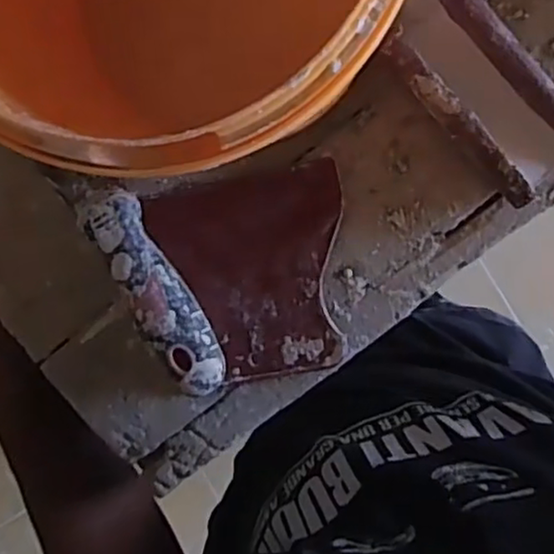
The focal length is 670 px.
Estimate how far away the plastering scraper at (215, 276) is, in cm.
33.0
